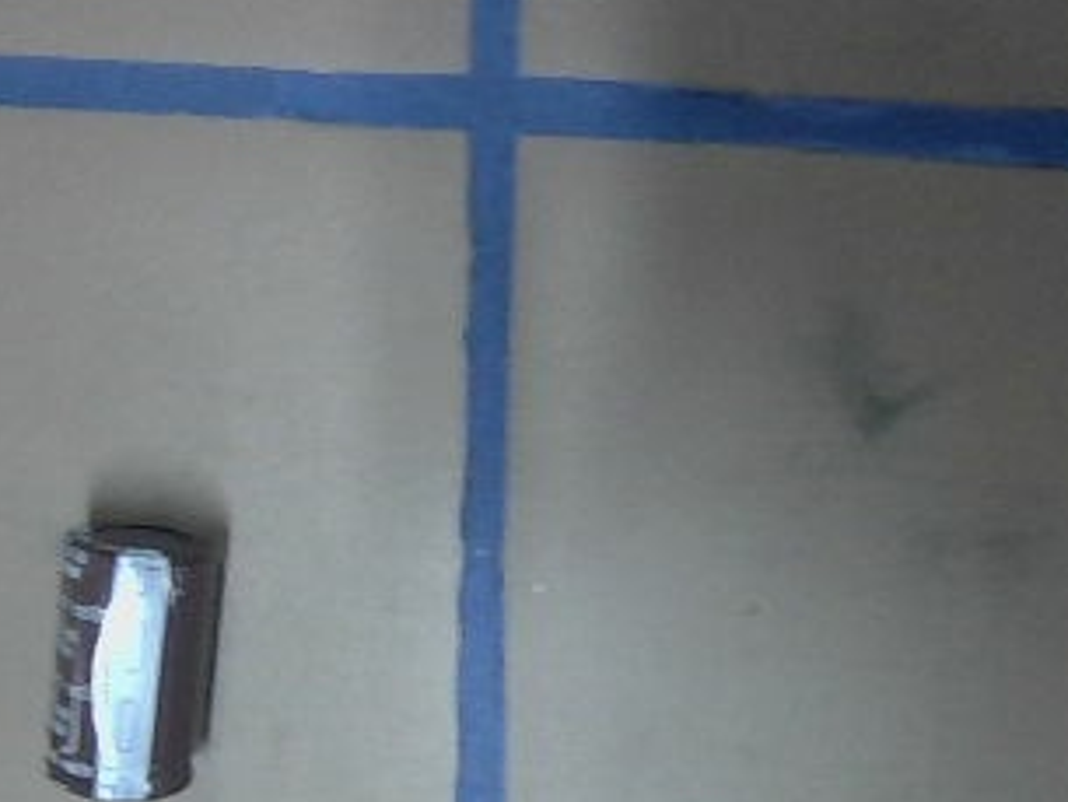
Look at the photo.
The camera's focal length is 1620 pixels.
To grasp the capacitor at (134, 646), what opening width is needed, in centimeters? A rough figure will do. 3 centimeters wide.
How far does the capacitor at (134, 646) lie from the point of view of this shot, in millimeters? I'd estimate 317 millimeters.
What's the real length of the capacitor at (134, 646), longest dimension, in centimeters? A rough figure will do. Somewhere around 5 centimeters.
